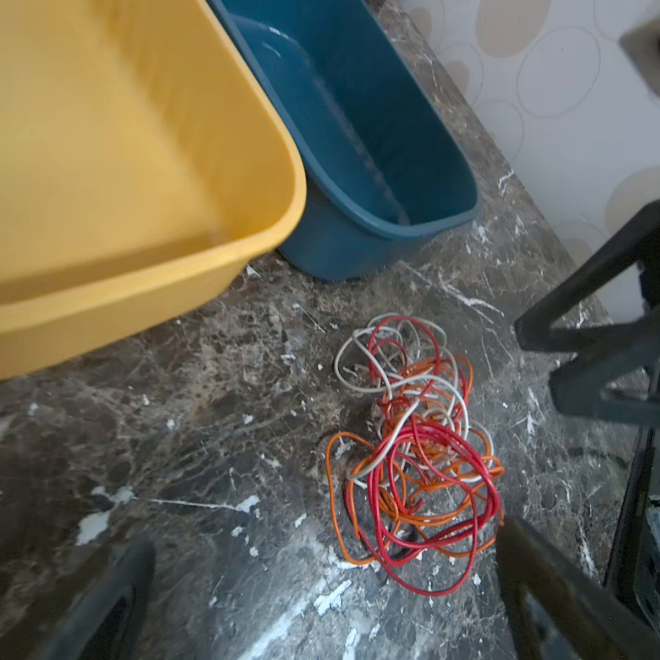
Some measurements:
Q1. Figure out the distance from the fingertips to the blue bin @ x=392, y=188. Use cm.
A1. Approximately 27.2 cm

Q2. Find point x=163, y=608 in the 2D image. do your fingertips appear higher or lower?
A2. Higher

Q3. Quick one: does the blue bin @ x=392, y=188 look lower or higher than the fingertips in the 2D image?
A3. Higher

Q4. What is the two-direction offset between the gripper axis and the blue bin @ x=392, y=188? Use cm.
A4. Right by 6.1 cm / up by 4.8 cm

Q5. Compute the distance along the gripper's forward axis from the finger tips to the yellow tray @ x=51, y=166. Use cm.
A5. Approximately 12.0 cm

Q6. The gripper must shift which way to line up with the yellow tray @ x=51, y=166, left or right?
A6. Left

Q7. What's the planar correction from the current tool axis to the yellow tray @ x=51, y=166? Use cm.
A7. Left by 12.0 cm / up by 7.5 cm

